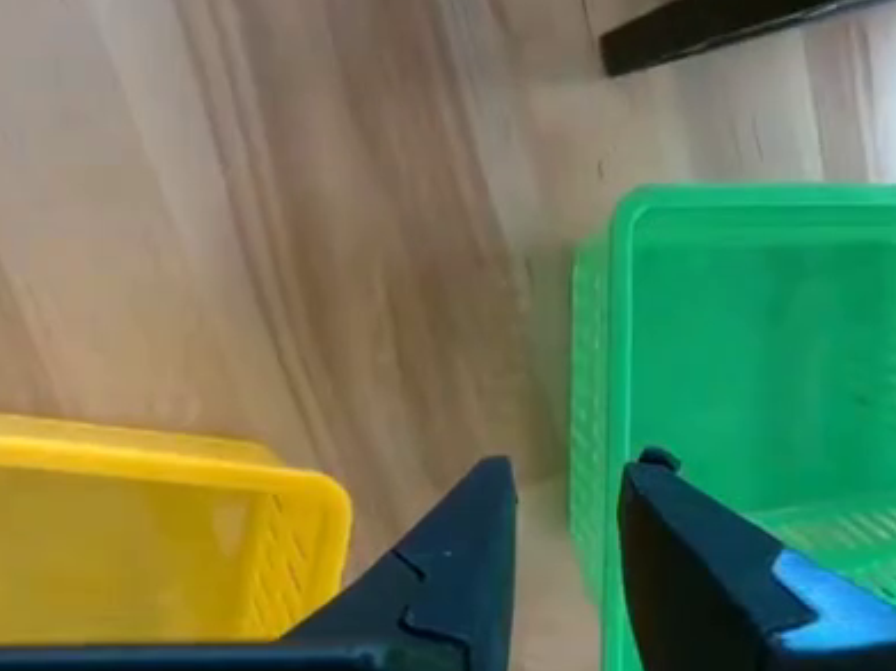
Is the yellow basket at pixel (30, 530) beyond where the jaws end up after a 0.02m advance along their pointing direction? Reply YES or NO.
YES.

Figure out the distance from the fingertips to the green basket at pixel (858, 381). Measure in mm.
169mm.

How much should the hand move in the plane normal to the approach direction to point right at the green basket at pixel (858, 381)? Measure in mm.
Right by 104mm, down by 35mm.

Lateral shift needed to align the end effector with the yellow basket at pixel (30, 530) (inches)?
Left by 5in.

